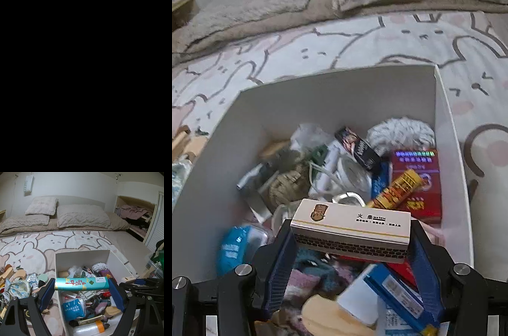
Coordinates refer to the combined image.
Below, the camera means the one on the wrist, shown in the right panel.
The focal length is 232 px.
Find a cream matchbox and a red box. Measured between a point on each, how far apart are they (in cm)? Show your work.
Cream matchbox: at (350, 228), depth ~ 10.0 cm
Red box: at (429, 198), depth ~ 23.3 cm
Offset across the image ~ 8.2 cm
Depth offset = 23.3 - 10.0 = 13.3 cm
Distance = sqrt(offset across the image**2 + depth offset**2) = sqrt(8.2**2 + 13.3**2) = 15.6 cm
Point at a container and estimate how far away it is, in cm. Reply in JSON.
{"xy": [335, 84], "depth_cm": 26.5}
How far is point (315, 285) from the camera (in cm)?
18.3
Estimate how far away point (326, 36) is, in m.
0.58
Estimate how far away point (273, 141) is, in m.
0.36
